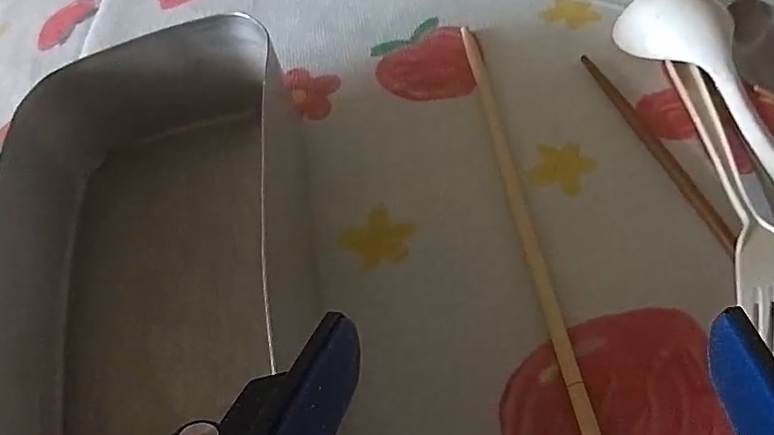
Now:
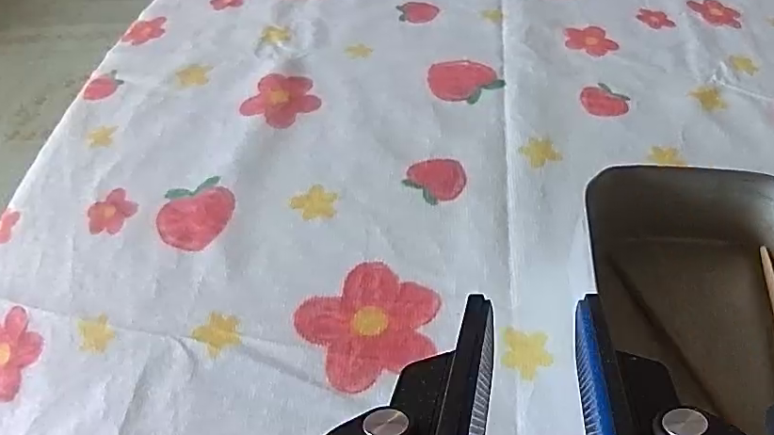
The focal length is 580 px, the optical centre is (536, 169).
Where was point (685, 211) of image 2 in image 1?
[162, 91]
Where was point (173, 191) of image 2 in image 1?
out of view
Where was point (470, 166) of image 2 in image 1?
hidden
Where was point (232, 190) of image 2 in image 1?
out of view
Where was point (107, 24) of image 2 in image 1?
out of view
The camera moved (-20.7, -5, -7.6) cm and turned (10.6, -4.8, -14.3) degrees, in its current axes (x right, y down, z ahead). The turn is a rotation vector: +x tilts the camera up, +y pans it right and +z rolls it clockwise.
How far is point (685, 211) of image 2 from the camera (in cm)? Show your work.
Same point in image 1: (162, 91)
Lens distortion: too large to triangulate
Depth by eye: about 29.6 cm
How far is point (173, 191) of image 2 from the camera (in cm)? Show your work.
Same point in image 1: out of view, so can't triangulate
Depth by eye: about 29.3 cm
